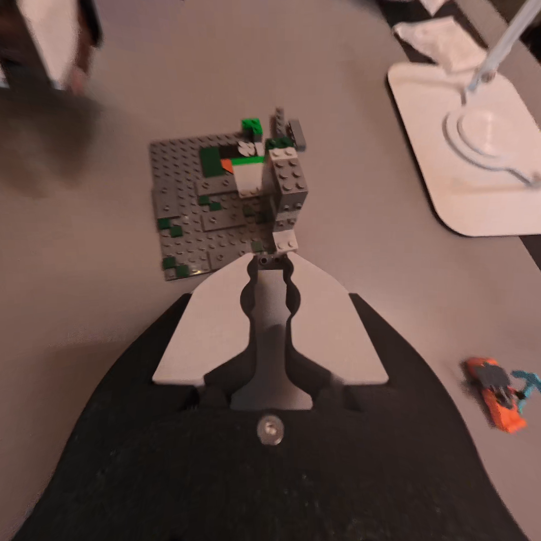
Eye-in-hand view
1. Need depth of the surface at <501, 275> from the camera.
197 millimeters
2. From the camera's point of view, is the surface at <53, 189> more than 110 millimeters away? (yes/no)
yes
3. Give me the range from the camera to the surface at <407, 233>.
201 millimeters
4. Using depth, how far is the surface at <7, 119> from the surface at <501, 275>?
444 millimeters
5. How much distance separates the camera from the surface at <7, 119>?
193 millimeters
